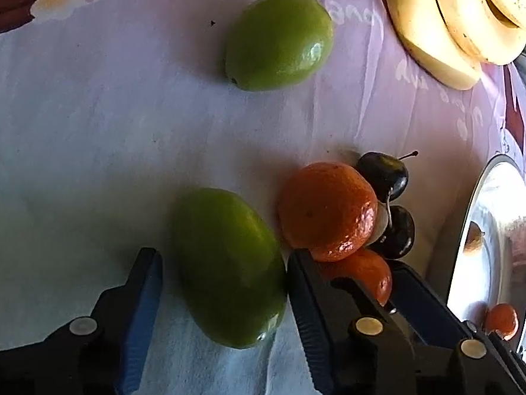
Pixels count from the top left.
Pretend the robot grabs the tangerine located at (326, 206) and brings it to the green oval fruit located at (228, 256). Does the gripper carry it left or right in the frame?
A) right
B) left
B

Is the green oval fruit located at (228, 256) less wide than 0.06 m?
A) Yes
B) No
A

